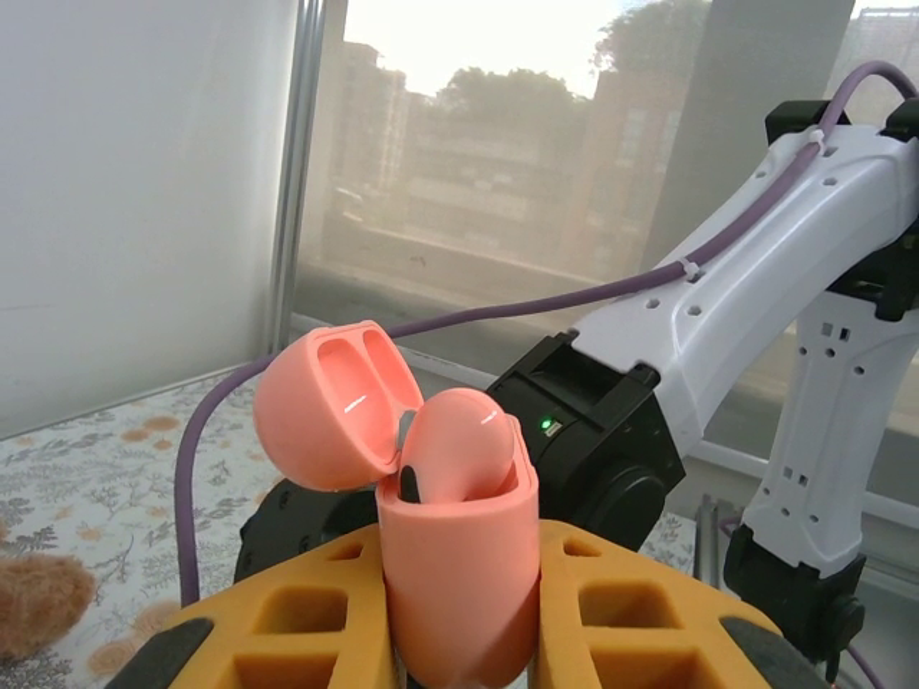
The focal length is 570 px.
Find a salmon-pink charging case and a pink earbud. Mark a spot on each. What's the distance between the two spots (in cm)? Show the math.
Salmon-pink charging case: pixel (461, 560), depth ≈ 6.5 cm
Pink earbud: pixel (457, 448), depth ≈ 6.9 cm
Gap in the image plane ≈ 1.2 cm
Depth gap = 6.9 - 6.5 = 0.4 cm
Straight-line distance = √(gap in the image plane² + depth gap²) = √(1.2² + 0.4²) = 1.3 cm
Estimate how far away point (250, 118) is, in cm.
85.0
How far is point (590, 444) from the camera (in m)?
0.21
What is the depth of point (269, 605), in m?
0.07
